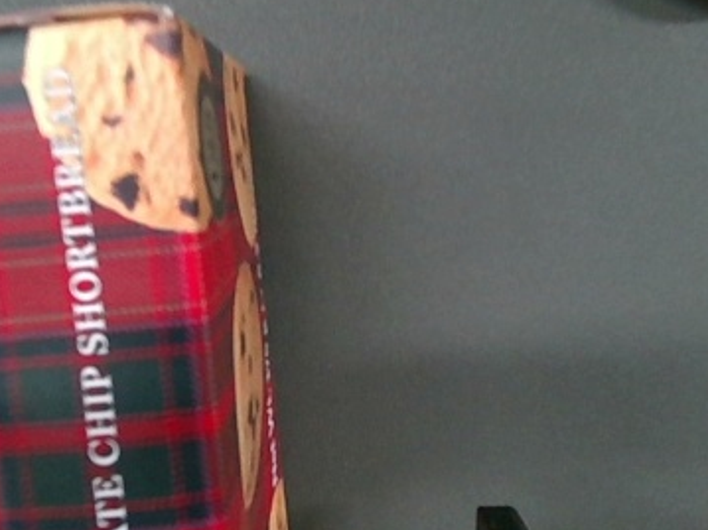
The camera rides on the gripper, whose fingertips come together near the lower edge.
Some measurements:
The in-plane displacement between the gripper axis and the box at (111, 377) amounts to 0.014 metres to the left and 0.047 metres up.
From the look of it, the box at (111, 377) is 0.103 metres from the camera.
